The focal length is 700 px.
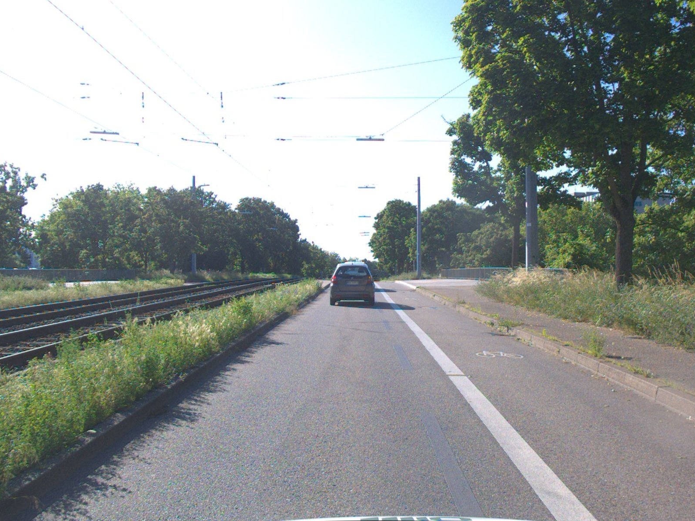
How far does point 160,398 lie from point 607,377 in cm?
608

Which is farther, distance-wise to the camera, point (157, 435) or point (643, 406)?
point (643, 406)

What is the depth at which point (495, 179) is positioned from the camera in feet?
105

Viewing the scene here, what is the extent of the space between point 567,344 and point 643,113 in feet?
24.4

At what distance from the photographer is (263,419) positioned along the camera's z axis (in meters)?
7.00

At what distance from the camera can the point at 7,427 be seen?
5254 millimetres

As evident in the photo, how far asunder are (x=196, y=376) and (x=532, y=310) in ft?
46.4

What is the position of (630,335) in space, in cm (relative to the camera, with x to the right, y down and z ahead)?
(533, 136, 1302)

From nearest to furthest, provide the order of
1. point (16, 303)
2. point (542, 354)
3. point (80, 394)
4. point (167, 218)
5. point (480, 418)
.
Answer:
point (80, 394)
point (480, 418)
point (542, 354)
point (16, 303)
point (167, 218)

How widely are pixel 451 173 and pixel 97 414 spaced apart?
24195 mm

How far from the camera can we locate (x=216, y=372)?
984 cm

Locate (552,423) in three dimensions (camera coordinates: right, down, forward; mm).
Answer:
(2010, 1525, 6787)

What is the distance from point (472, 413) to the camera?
23.5 feet

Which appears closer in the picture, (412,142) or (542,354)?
(542,354)

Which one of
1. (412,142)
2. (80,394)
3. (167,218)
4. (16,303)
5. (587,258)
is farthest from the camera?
(167,218)

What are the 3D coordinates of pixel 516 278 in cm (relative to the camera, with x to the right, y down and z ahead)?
(582, 60, 2388)

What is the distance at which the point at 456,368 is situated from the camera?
33.6 ft

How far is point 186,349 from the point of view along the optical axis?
906 centimetres

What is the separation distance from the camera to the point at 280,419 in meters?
7.02

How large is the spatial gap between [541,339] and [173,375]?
25.0ft

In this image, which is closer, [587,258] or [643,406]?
[643,406]

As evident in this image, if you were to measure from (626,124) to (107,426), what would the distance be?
14856 millimetres

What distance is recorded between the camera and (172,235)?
6777cm
